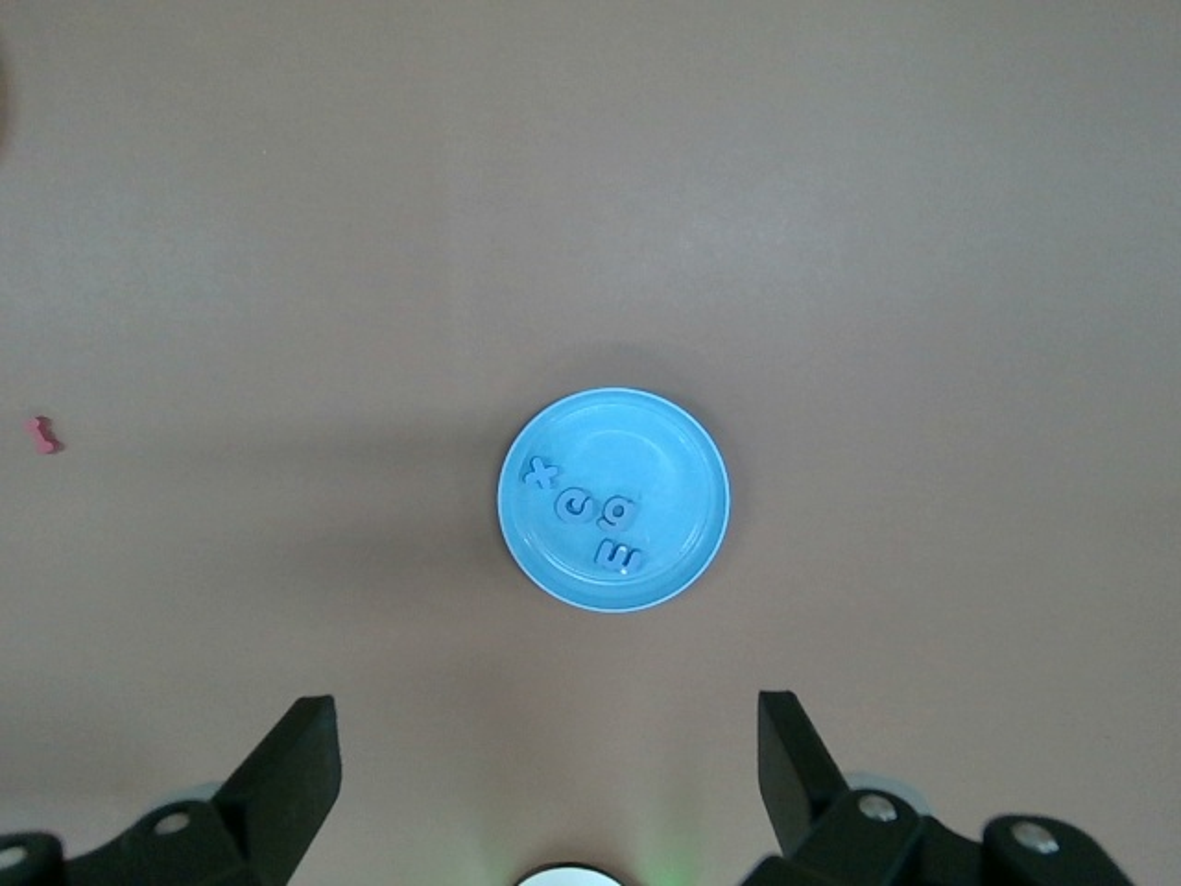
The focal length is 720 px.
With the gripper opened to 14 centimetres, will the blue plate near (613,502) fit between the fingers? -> no
